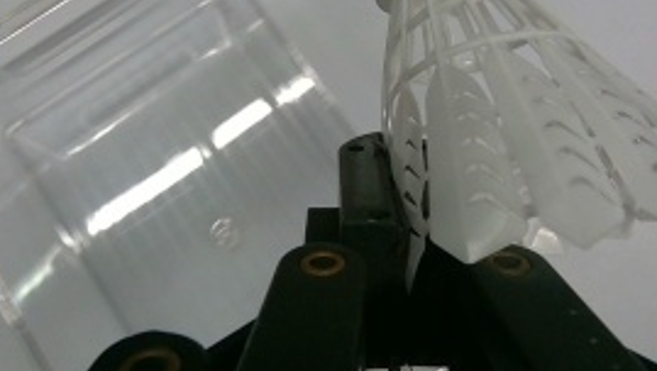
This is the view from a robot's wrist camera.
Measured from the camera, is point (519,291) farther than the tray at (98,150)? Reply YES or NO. NO.
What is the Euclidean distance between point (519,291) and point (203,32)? 28.0 cm.
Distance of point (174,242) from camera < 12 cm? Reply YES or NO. NO.
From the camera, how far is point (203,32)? 31.0 cm.
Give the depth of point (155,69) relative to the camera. 30.7 cm.
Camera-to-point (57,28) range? 31.2 cm.
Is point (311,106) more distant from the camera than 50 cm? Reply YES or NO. NO.
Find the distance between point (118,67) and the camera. 30.7 cm.
